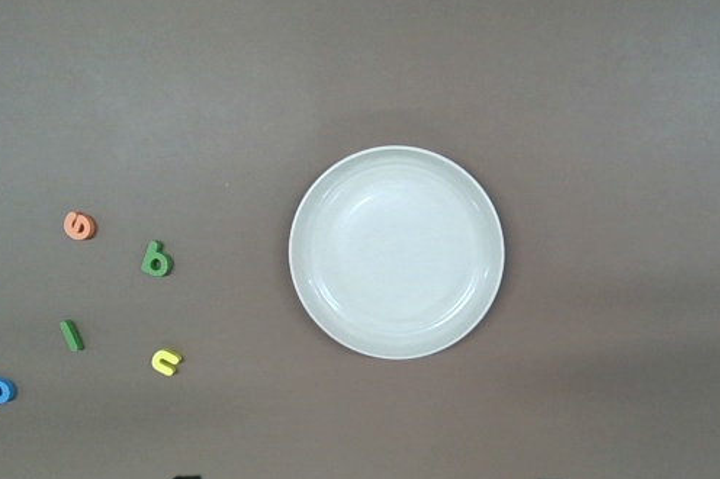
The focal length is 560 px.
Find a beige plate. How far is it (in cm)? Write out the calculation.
Pixel: (397, 251)
Edge pixels: (289, 266), (503, 239)
Apparent size = √((503 − 289)² + (266 − 239)²) = 216 px
Actual size ≈ 20.0 cm
Depth = focal length × actual size ÷ apparent size = 560 × 20.0 ÷ 216 = 51.9 cm
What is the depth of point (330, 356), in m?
0.564
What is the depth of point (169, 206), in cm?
53.9
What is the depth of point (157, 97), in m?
0.520
